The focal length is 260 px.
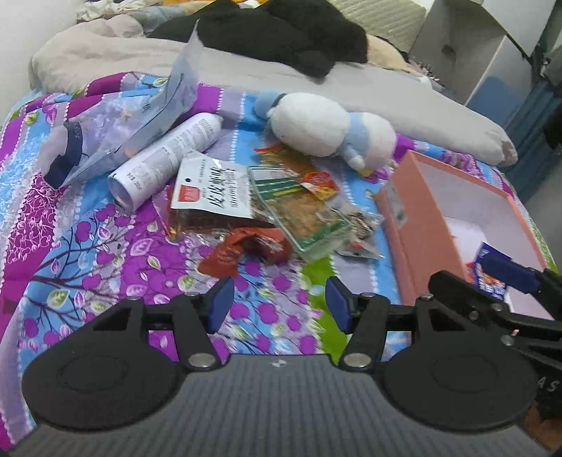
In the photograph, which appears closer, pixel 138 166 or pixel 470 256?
pixel 138 166

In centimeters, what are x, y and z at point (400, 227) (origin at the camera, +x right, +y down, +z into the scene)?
(17.9, 0.9, 36.5)

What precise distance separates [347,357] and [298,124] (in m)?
0.386

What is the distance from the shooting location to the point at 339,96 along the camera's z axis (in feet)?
1.916

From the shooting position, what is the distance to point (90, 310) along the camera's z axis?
21.0cm

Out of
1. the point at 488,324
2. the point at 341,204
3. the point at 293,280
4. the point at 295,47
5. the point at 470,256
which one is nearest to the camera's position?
the point at 488,324

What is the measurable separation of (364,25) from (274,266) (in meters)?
1.896

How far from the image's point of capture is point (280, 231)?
1.070 feet

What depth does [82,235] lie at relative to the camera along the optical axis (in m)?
0.249

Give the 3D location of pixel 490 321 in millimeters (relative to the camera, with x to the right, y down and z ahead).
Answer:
(106, 50, 94)

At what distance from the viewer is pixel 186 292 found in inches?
10.31

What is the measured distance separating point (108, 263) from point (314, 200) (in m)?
0.284

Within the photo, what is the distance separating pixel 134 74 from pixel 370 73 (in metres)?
0.739

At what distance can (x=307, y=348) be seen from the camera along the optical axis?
0.262 metres

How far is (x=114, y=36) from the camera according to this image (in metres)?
0.494

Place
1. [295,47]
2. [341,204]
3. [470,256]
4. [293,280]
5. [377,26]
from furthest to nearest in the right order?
[377,26] > [295,47] > [470,256] > [341,204] > [293,280]

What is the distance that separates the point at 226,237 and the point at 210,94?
30.0cm

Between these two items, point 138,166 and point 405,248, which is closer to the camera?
point 138,166

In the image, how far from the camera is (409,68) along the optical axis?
1032 millimetres

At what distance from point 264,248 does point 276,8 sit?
0.792 metres

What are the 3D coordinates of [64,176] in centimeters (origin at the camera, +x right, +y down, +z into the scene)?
(-28.0, -5.9, 25.1)

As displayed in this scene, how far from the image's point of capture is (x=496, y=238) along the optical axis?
1.513 feet
